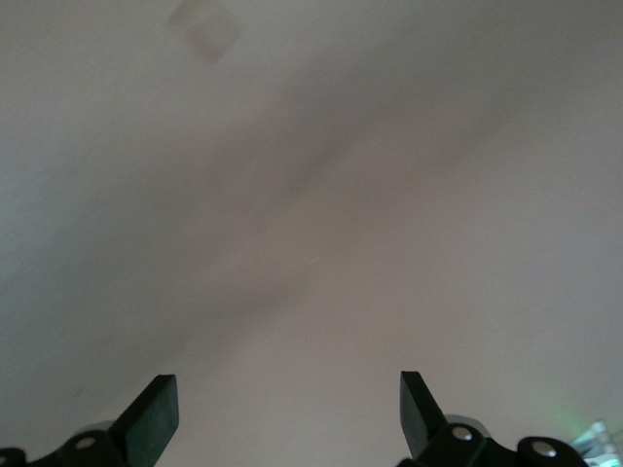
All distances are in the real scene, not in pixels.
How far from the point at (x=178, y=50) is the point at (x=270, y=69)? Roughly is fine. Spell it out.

Five centimetres.

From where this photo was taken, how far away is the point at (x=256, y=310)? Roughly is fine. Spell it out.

Twenty-seven centimetres.

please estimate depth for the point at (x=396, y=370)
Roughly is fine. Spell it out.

Thirty-four centimetres.

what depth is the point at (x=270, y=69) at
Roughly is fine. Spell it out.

Twenty-one centimetres.

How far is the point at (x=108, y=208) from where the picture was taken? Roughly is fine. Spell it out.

Twenty-one centimetres.

